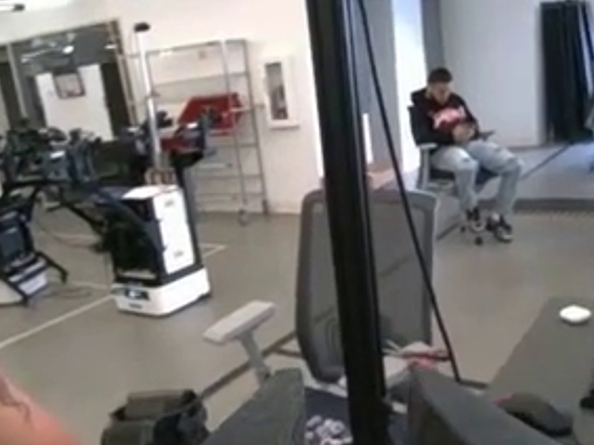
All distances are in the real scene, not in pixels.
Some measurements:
distance from the spot at pixel (64, 1) to the spot at pixel (147, 278) is roughly 254 centimeters
The spot at pixel (22, 72) appears at a camera distance of 541 centimeters.
The 3D distance between the spot at pixel (108, 349) and the spot at pixel (66, 97) comes to 252 centimeters.
